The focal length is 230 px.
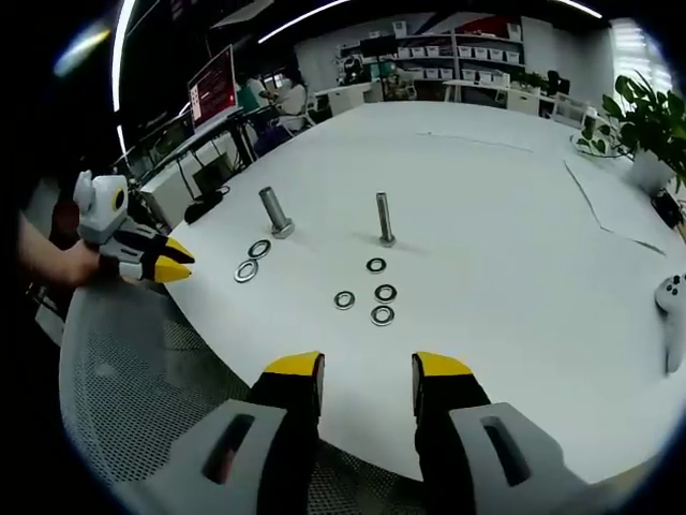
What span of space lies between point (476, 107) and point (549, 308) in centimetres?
95.8

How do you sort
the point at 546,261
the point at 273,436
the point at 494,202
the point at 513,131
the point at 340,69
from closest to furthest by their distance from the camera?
the point at 273,436, the point at 546,261, the point at 494,202, the point at 513,131, the point at 340,69

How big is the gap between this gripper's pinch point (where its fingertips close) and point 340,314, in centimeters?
7.0

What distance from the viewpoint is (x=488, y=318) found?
6.28 inches

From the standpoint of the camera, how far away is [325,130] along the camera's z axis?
0.69 metres

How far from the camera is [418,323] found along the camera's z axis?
0.564 feet

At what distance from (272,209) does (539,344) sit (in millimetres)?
317

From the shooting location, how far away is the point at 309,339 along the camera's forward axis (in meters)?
0.18

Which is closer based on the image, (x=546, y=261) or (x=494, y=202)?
(x=546, y=261)

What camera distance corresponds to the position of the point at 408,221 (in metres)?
0.26

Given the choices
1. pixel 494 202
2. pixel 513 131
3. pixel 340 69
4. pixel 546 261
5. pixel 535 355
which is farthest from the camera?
pixel 340 69

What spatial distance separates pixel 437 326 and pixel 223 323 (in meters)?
0.21

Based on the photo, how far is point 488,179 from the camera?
0.30 metres

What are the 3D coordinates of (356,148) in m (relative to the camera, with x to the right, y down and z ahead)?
(-0.004, -0.247, 0.482)

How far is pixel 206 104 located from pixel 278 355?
2.893 ft

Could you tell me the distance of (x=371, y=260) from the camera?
0.23 metres

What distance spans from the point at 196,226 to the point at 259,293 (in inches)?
12.22

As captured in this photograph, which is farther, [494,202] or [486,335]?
[494,202]

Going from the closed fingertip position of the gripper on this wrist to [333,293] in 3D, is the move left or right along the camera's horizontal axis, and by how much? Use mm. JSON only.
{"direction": "left", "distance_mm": 34}

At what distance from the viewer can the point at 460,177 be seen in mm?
315

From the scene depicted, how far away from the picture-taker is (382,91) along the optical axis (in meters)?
3.41

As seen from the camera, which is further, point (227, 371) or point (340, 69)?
point (340, 69)

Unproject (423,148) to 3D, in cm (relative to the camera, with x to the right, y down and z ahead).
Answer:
(13.7, -22.2, 41.9)

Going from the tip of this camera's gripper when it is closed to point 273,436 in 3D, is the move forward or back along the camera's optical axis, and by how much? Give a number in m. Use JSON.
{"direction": "back", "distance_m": 0.081}

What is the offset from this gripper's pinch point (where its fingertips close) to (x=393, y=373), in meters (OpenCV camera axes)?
(0.015, 0.031, 0.020)

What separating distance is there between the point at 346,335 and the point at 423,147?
1.340 ft

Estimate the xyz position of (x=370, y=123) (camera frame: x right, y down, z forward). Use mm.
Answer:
(40, -429, 649)
